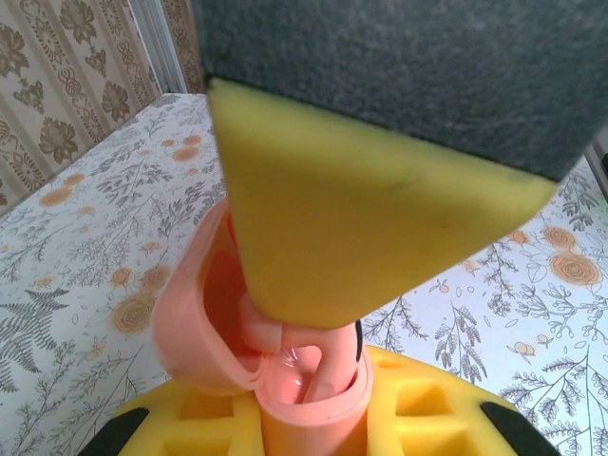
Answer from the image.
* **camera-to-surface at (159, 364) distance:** 29.8 cm
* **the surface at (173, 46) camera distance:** 73.5 cm
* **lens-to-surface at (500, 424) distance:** 5.5 cm
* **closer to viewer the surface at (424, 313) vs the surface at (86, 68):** the surface at (424, 313)
